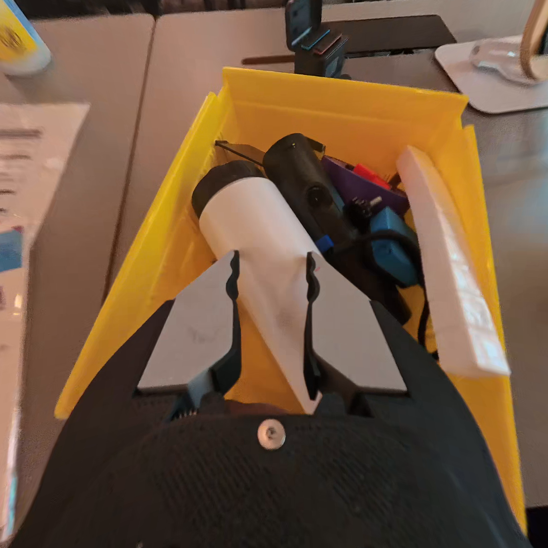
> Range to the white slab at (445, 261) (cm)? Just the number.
14.2
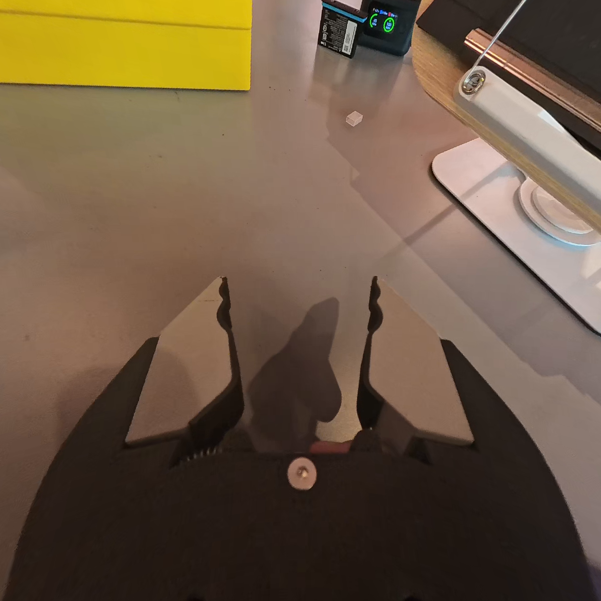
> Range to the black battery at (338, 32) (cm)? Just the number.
31.0
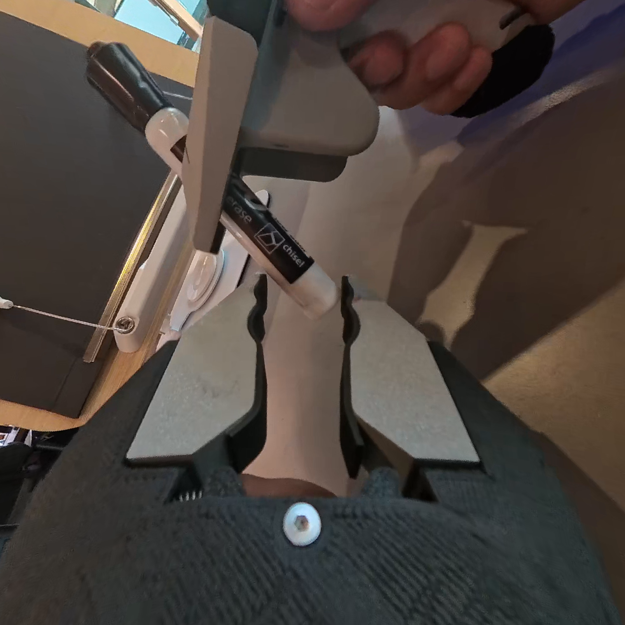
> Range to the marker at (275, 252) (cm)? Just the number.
11.7
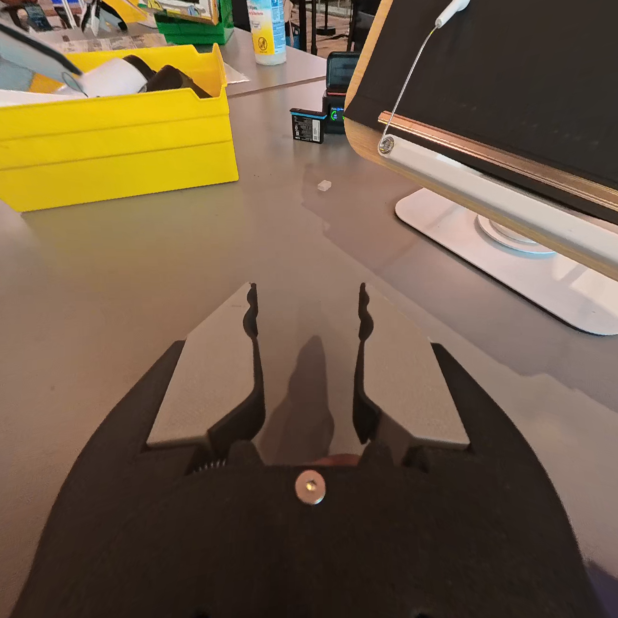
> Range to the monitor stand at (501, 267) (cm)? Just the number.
24.2
